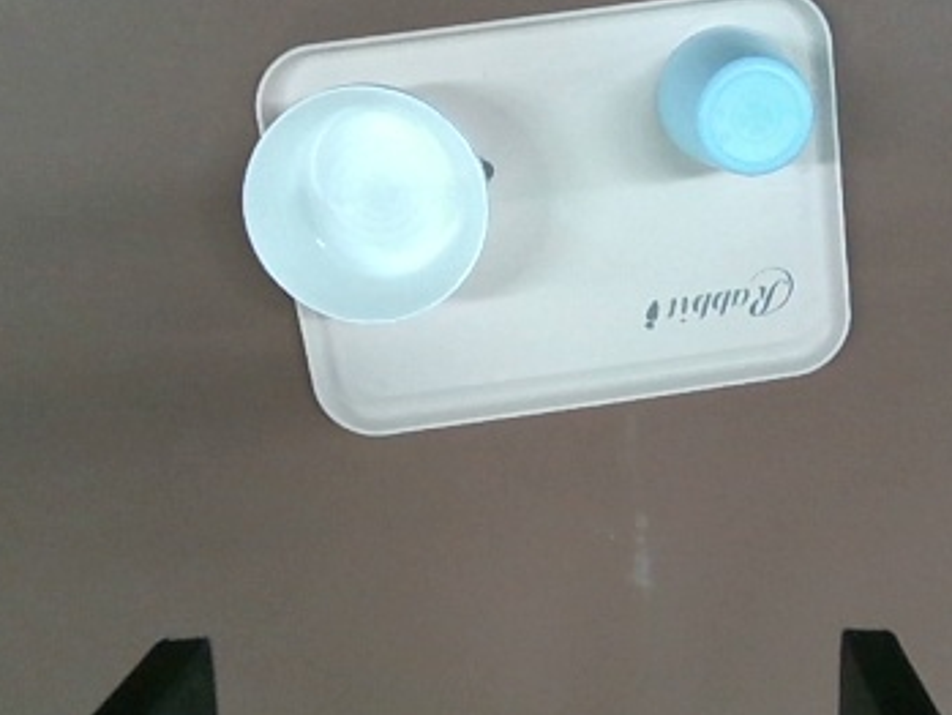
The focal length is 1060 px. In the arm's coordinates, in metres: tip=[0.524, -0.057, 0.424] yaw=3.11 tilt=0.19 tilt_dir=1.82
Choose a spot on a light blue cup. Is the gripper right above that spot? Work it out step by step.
Light blue cup: pixel (735, 105)
Going straight down, the gripper lands at: (537, 156)
Gap right in the image ≈ 0.093 m
Gap up in the image ≈ 0.038 m
Image right, in the arm's axes = (cos(yaw), sin(yaw)) = (cos(3.11), sin(3.11)) = (-1.000, 0.032)
Image up, in the arm's axes = (-sin(yaw), cos(yaw)) = (-0.032, -1.000)
Move = gap right × image right + gap up × image up = 0.093 × (-1.000, 0.032) + 0.038 × (-0.032, -1.000) = (-0.094, -0.035) m
Target = tip + move = (0.524, -0.057) + (-0.094, -0.035) = (0.430, -0.092) m
Distance to move = √((-0.094)² + (-0.035)²) = 0.100 m
Lined up (within 0.02 m)? 0.100 ≥ 0.02, so no
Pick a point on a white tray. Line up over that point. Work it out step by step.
White tray: pixel (642, 271)
Going straight down, the gripper lands at: (537, 156)
Gap right in the image ≈ 0.057 m
Gap up in the image ≈ -0.067 m
Image right, in the arm's axes = (cos(yaw), sin(yaw)) = (cos(3.11), sin(3.11)) = (-1.000, 0.032)
Image up, in the arm's axes = (-sin(yaw), cos(yaw)) = (-0.032, -1.000)
Move = gap right × image right + gap up × image up = 0.057 × (-1.000, 0.032) + (-0.067) × (-0.032, -1.000) = (-0.055, 0.069) m
Target = tip + move = (0.524, -0.057) + (-0.055, 0.069) = (0.469, 0.012) m
Distance to move = √((-0.055)² + 0.069²) = 0.088 m
Lined up to begin with (within 0.02 m)? 0.088 ≥ 0.02, so no
